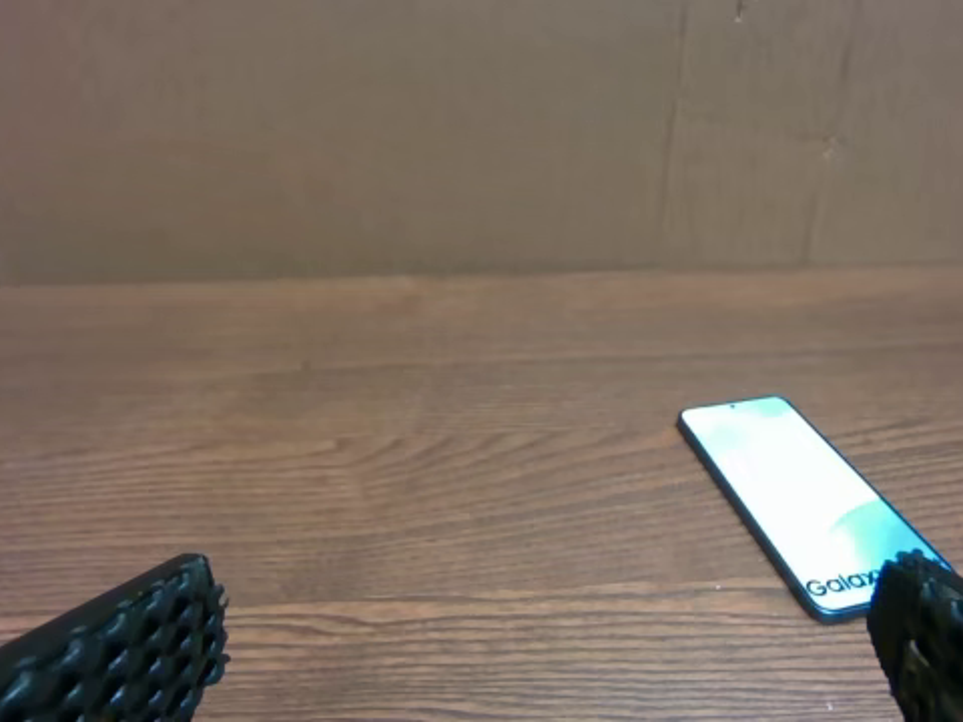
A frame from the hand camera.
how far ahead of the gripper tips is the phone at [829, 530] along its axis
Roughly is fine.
Approximately 7 in.
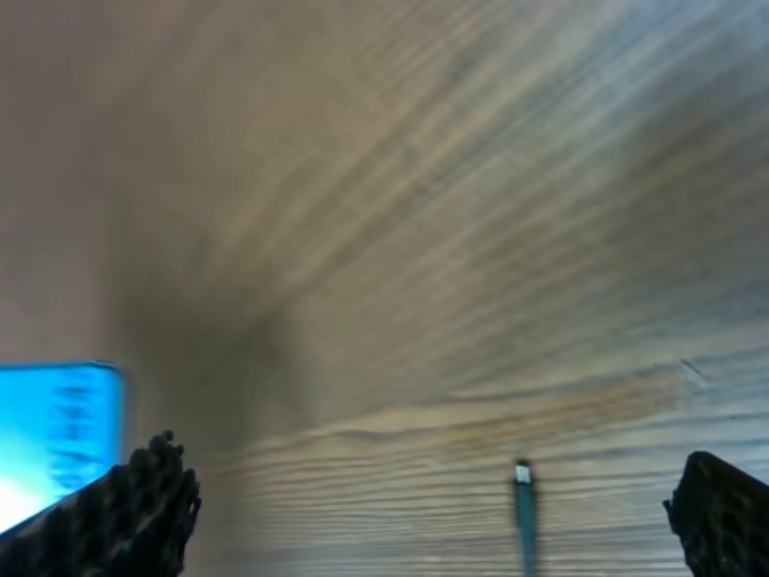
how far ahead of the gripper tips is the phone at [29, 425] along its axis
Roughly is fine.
Approximately 3 in.
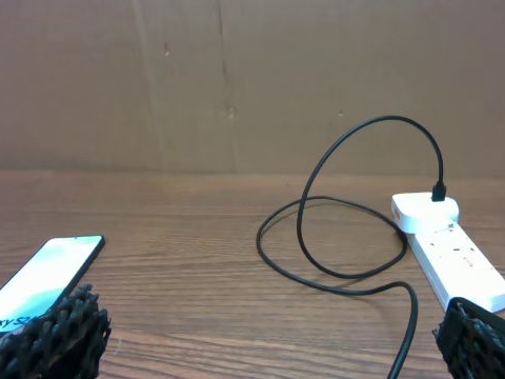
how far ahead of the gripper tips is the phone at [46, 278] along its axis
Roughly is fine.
Approximately 9 in.
